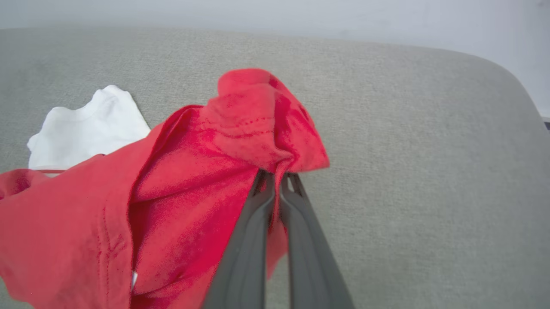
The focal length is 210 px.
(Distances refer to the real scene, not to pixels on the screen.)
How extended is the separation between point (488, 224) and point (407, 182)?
83 millimetres

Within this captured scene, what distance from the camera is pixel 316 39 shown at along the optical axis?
12.37 inches

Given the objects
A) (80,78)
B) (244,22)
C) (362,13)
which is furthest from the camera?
(244,22)

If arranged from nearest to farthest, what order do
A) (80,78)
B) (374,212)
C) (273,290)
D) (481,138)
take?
(273,290) → (374,212) → (481,138) → (80,78)

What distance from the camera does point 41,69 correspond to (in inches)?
11.10

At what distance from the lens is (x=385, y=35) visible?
1.415 ft

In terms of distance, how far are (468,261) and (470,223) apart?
3.4 cm

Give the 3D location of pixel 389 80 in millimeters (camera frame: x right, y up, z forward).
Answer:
(147, 91, 264)

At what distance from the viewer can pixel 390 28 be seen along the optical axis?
41.8cm

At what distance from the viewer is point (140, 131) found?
0.227m

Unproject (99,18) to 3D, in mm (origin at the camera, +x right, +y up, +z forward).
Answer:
(-413, 316, 475)

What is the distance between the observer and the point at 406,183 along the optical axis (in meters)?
0.204

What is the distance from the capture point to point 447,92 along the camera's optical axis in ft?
0.845

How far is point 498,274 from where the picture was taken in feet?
0.562

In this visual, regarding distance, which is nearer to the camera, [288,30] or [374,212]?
[374,212]

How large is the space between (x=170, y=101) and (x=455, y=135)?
1.072 feet

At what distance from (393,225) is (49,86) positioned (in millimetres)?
441

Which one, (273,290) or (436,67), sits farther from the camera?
(436,67)

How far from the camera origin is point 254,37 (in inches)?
12.35

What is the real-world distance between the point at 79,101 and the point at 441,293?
0.427m

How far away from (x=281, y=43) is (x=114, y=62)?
0.234 m

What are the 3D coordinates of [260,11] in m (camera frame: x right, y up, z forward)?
(-0.028, 0.285, 0.422)

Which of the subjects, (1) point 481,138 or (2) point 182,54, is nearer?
(1) point 481,138
